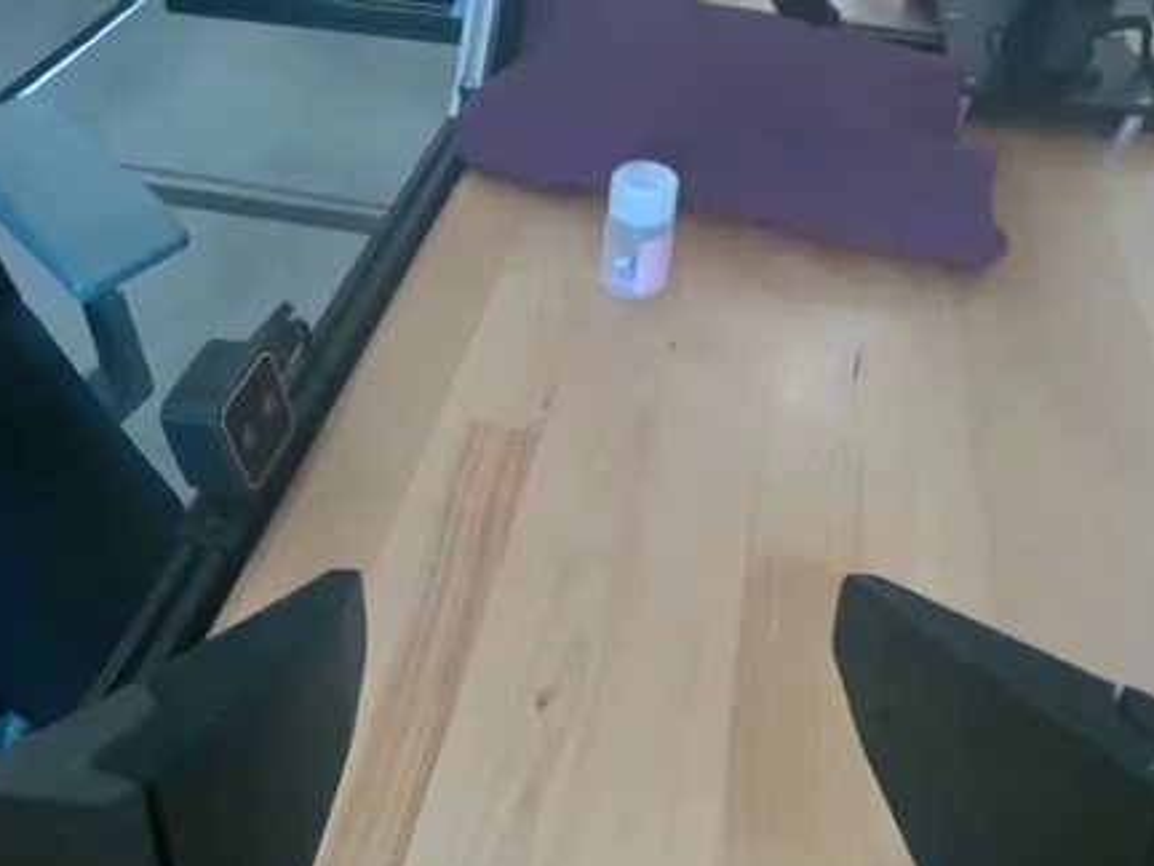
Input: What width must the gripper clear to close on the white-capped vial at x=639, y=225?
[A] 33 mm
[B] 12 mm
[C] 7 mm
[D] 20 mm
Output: A
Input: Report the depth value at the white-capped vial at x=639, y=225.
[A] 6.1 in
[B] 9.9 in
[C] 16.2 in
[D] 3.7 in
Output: C
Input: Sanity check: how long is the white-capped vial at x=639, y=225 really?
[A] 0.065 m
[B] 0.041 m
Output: A
